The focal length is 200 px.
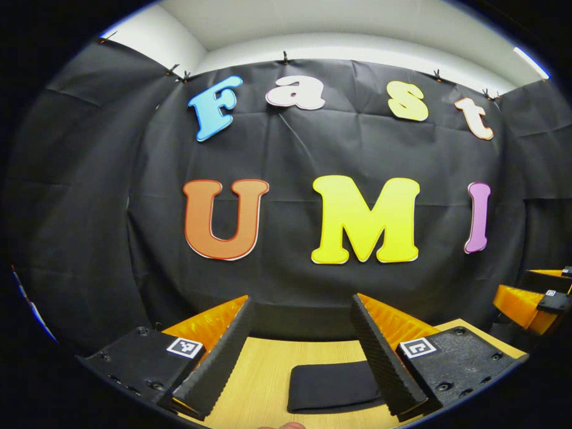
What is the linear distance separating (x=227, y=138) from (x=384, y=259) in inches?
26.04

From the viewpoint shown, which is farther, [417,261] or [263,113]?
[263,113]

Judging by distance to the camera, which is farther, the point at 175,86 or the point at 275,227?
the point at 175,86

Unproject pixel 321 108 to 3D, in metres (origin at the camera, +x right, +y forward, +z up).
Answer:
(0.106, 0.563, 0.395)

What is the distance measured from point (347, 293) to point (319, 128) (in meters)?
0.562

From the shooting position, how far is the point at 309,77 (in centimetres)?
58.6

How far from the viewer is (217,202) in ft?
1.988

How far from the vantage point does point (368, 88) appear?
555 millimetres

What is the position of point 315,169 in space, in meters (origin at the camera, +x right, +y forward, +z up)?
(0.081, 0.549, 0.146)

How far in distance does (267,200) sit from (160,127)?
24.08 inches

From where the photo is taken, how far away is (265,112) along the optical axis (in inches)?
23.37

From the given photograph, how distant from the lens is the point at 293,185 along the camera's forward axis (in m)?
0.564

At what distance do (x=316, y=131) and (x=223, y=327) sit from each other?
1.965ft

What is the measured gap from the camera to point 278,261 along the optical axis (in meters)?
0.554

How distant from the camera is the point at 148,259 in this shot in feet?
2.010

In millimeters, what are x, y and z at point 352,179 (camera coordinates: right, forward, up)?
(185, 536, 115)

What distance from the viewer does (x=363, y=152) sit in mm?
536

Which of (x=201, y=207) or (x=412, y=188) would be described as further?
(x=201, y=207)

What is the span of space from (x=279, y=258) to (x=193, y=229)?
0.982ft

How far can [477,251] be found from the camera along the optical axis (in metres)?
0.424

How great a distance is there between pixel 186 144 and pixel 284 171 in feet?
1.337
